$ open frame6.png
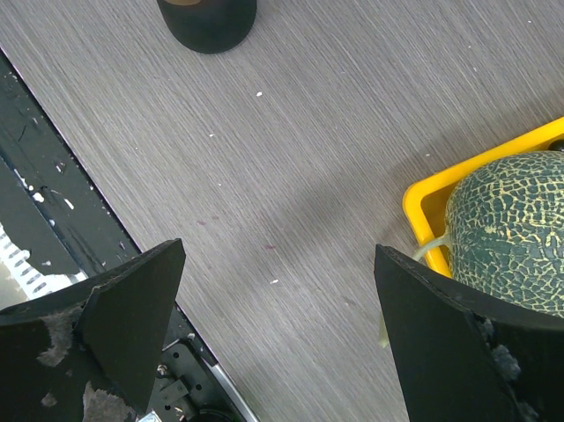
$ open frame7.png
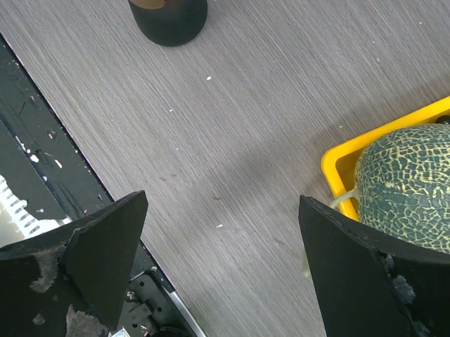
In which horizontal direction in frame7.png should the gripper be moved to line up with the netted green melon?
right

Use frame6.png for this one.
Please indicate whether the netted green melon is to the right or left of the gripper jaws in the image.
right

